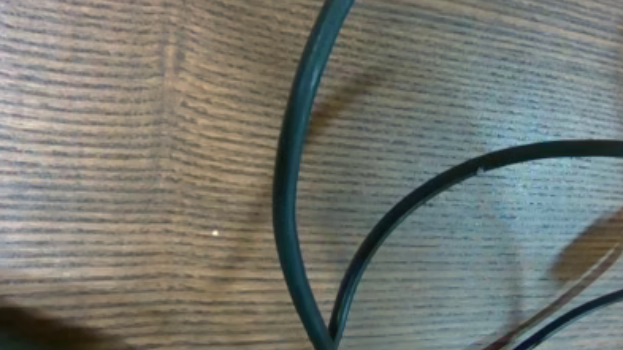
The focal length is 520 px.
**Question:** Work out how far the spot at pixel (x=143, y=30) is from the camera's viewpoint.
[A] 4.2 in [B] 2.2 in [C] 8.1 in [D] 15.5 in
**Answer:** A

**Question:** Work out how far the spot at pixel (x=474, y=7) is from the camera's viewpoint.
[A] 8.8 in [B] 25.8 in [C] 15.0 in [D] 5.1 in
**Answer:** D

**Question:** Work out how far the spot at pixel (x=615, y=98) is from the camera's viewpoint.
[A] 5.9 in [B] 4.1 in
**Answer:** A

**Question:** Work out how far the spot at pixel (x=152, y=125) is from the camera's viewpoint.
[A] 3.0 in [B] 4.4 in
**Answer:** B

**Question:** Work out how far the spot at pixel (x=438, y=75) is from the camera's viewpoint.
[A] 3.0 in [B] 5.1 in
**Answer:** B

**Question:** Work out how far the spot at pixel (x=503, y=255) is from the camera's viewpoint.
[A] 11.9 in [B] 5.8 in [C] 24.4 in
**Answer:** B

